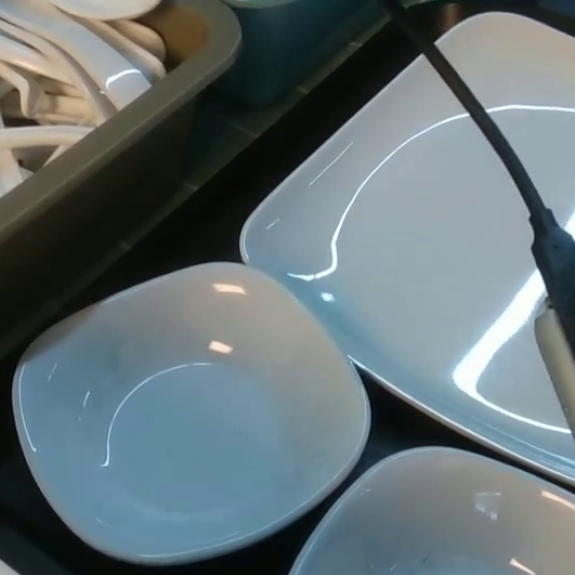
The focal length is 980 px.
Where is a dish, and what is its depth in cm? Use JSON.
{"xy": [192, 400], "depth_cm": 39.9}
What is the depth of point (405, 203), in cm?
47.0
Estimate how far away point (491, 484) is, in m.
0.352
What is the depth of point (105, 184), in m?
0.398
